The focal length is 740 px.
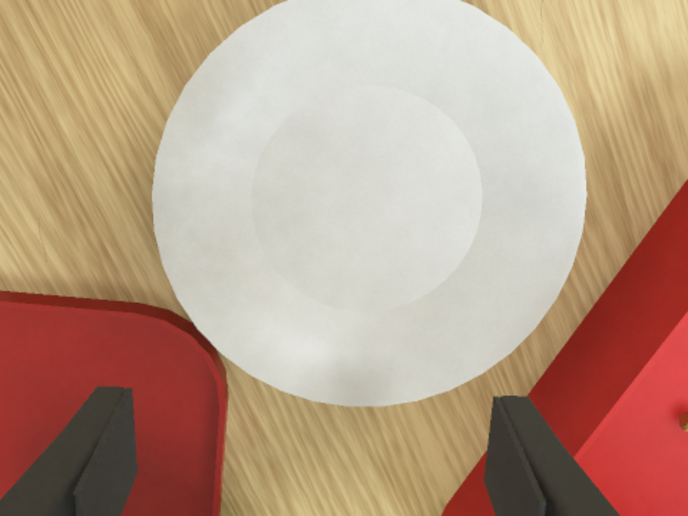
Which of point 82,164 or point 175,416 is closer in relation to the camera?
point 82,164

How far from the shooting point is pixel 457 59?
0.260 metres

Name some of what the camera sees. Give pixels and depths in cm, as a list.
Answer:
- plate (369,197): 28.2 cm
- tray (16,390): 30.1 cm

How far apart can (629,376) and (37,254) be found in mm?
224

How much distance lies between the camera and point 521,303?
28.5 centimetres

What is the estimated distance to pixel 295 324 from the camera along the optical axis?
0.954 feet

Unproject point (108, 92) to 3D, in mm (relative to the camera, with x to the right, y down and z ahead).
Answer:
(-86, -61, 270)

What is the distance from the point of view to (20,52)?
26.5 centimetres

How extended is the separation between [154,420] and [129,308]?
0.171 feet

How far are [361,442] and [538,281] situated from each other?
0.102 meters

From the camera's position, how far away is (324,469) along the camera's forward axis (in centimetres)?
32.2

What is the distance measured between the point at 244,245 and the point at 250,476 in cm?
10.6

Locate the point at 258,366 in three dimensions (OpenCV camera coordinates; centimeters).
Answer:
(-3.3, 4.2, 28.6)

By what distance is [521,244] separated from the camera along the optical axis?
28.2 cm

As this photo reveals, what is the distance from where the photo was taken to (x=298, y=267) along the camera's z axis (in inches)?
11.39

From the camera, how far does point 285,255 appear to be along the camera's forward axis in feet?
0.944
